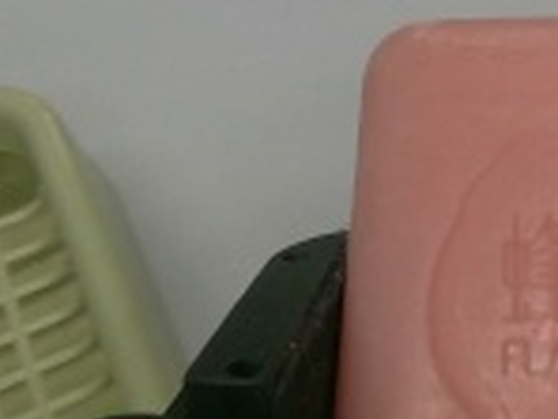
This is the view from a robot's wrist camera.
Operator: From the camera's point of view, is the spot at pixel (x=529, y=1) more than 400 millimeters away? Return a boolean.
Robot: false
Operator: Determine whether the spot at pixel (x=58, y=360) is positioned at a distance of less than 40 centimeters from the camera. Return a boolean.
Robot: true
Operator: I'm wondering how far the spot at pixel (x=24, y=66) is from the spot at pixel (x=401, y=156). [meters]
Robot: 0.195
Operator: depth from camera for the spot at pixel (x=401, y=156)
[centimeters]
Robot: 8.1
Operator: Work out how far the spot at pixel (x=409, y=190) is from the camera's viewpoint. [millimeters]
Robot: 79
